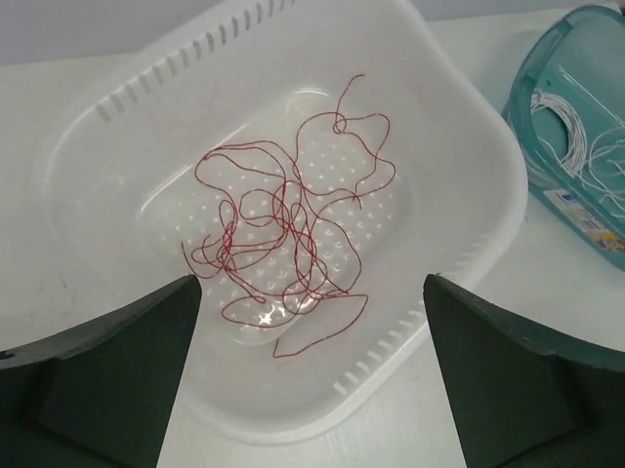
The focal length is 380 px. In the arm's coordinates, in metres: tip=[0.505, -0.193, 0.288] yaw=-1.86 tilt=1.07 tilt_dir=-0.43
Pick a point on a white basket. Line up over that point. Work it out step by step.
White basket: at (252, 67)
Going straight down, the gripper lands at: (255, 296)
Error right in the picture ≈ -0.014 m
Error up in the picture ≈ 0.206 m
Picture right, in the arm's axes = (cos(yaw), sin(yaw)) = (cos(-1.86), sin(-1.86)) = (-0.285, -0.958)
Picture up, in the arm's axes = (-sin(yaw), cos(yaw)) = (0.958, -0.285)
Move = error right · picture right + error up · picture up = -0.014 · (-0.285, -0.958) + 0.206 · (0.958, -0.285) = (0.201, -0.045) m
Goal = tip + move = (0.505, -0.193) + (0.201, -0.045) = (0.706, -0.238) m
Length of the move = √(0.201² + (-0.045)²) = 0.206 m
Lined up to begin with (within 0.02 m)? 0.206 ≥ 0.02, so no
